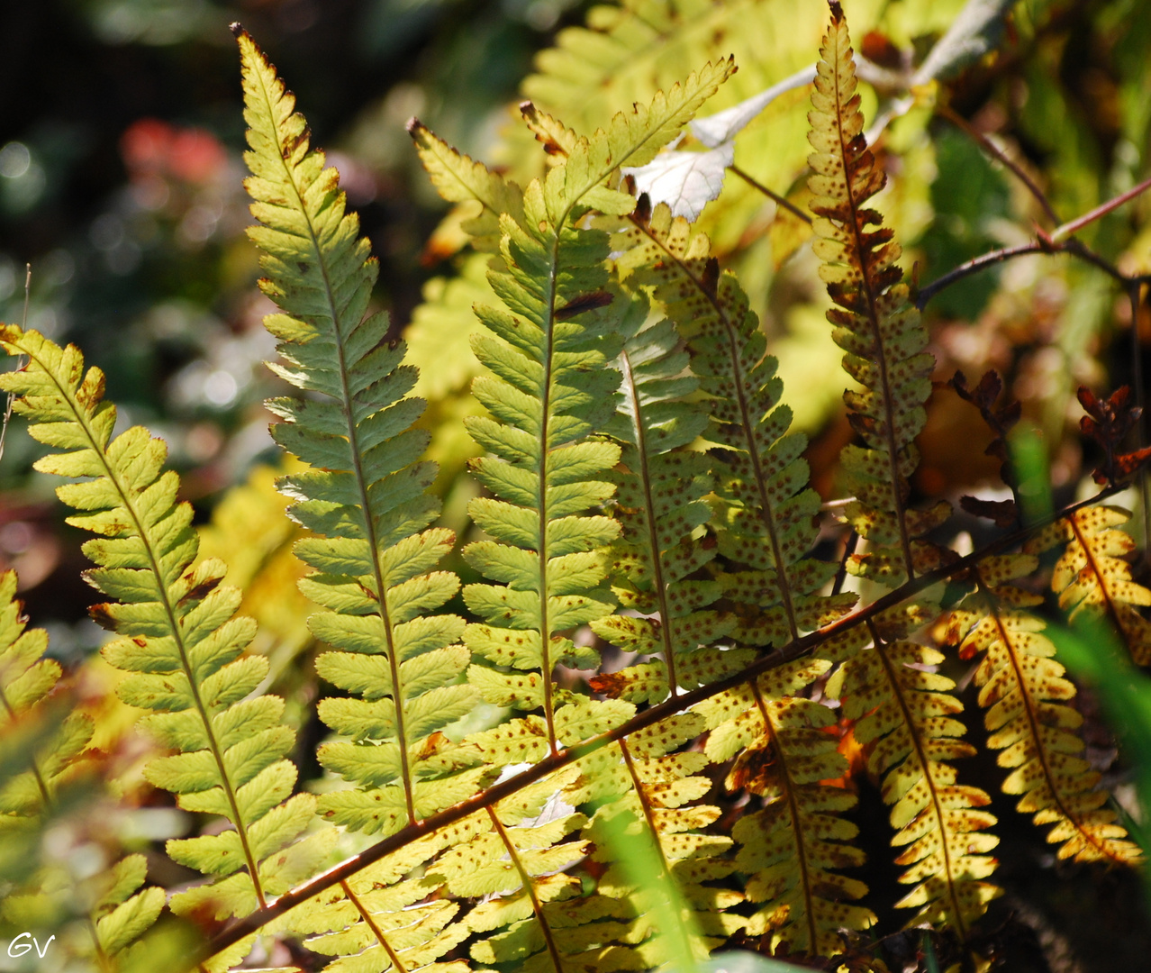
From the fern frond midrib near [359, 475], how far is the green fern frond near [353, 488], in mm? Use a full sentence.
The fern frond midrib near [359, 475] and the green fern frond near [353, 488] sit about 2 millimetres from each other.
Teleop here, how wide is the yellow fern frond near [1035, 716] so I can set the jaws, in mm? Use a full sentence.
Side to side, the width of the yellow fern frond near [1035, 716] is about 14 millimetres.
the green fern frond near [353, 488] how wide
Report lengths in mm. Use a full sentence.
The span of the green fern frond near [353, 488] from edge to edge is 20 millimetres.
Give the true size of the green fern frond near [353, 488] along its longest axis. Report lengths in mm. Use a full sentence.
At its longest, the green fern frond near [353, 488] measures roughly 111 millimetres.
